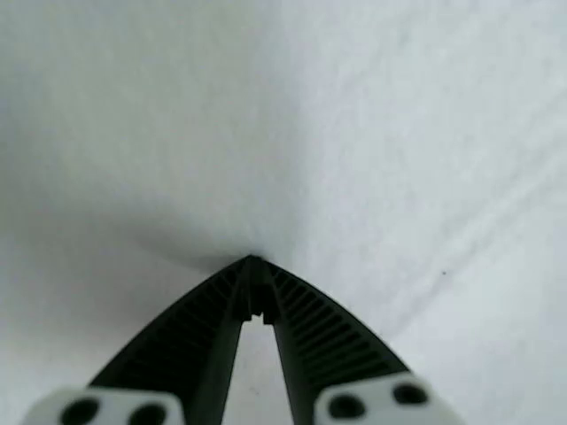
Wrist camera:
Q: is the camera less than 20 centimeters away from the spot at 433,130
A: yes
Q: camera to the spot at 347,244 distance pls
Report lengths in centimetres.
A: 14.6 centimeters
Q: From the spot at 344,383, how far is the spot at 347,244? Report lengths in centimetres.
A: 7.0 centimeters
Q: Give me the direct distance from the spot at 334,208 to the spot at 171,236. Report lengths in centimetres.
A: 5.8 centimeters
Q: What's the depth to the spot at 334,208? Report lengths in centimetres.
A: 13.9 centimeters
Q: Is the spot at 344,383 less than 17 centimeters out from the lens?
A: yes
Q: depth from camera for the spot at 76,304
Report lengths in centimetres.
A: 15.1 centimeters
